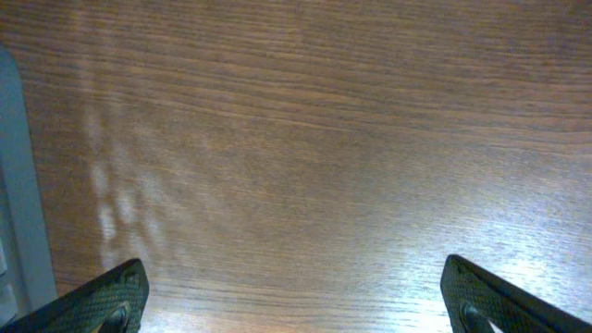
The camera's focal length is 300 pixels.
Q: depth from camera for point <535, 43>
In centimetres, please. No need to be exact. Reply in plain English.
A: The z-distance from the camera to point <535, 43> is 18 cm.
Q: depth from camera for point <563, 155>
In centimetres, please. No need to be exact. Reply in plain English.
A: The z-distance from the camera to point <563, 155> is 20 cm.
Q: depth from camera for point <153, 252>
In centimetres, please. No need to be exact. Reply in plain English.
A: The z-distance from the camera to point <153, 252> is 25 cm.
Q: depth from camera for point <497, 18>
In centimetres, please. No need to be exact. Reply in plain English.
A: The z-distance from the camera to point <497, 18> is 18 cm.
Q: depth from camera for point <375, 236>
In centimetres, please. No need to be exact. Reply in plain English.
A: The z-distance from the camera to point <375, 236> is 23 cm.
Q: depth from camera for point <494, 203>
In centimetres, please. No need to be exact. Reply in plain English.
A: The z-distance from the camera to point <494, 203> is 21 cm.
